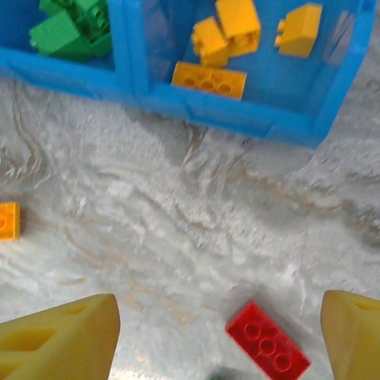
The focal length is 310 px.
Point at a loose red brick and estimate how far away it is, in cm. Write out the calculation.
Location: (267, 348)
Opposite edges: (253, 359), (282, 330)
Span in pixels = √((282 - 253)² + (359 - 330)²) = 41 px
True span ≈ 3.3 cm
Depth = focal length × true span / span in pixels = 310 × 3.3 / 41 = 25.0 cm
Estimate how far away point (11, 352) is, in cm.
6.0
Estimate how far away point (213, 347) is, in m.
0.261
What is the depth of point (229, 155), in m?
0.288
